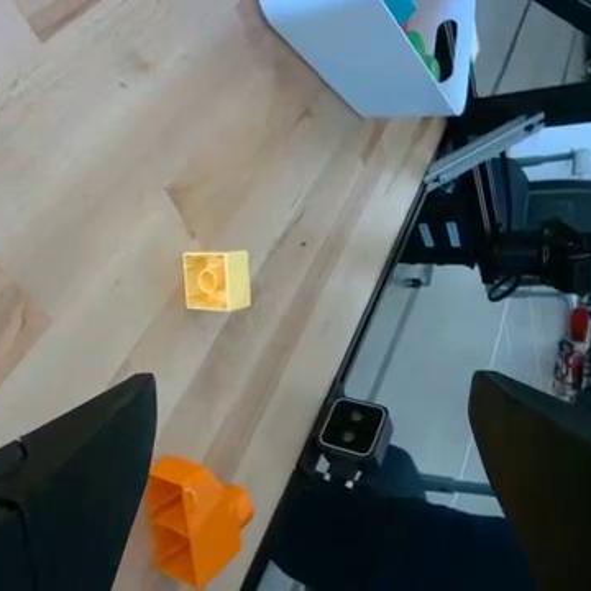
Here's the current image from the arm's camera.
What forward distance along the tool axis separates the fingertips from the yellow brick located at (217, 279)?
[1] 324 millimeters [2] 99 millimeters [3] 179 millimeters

3

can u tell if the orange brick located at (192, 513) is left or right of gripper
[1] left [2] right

1

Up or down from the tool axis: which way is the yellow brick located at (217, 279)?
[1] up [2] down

2

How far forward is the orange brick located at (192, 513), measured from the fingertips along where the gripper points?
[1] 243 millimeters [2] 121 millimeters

2

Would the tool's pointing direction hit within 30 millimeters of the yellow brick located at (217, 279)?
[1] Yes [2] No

2

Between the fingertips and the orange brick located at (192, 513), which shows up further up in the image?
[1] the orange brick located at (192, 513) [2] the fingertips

2

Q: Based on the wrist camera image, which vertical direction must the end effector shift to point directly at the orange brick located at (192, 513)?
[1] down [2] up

1

